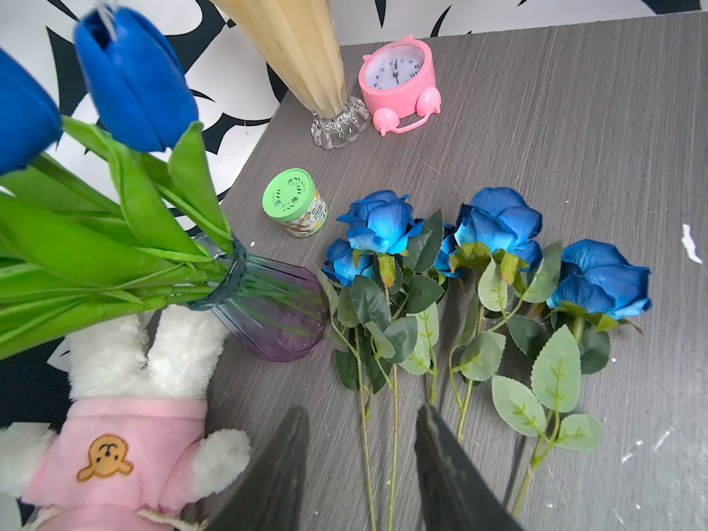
how far to the plush toy at (131, 461) from gripper tips in each direction
Answer in a sentence.

19.2cm left, 17.3cm down and 8.9cm forward to get there.

How far forward of the tool tip is the vase at (267, 301), along the tool axis? Tell me briefly.

13.8cm ahead.

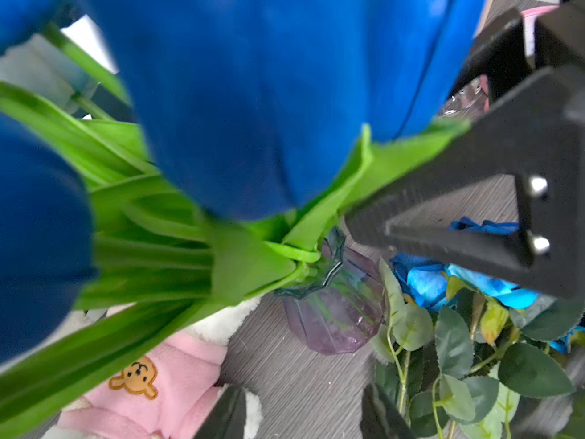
How far forward of the tool tip is the small purple vase at (338, 322), along the tool axis? Tell me briefly.

11.1cm ahead.

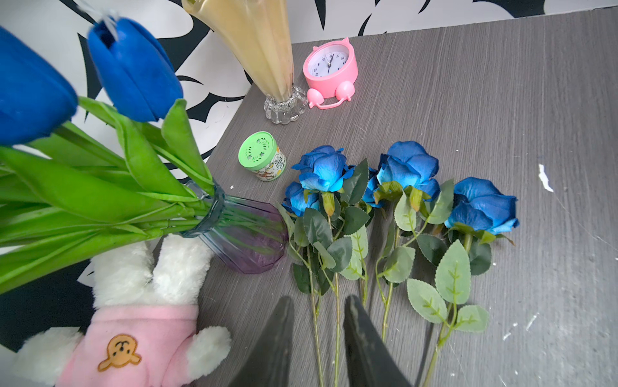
How far forward of the tool tip is the green-lidded jar at (260, 156), along the tool axis? Tell me briefly.

27.3cm ahead.

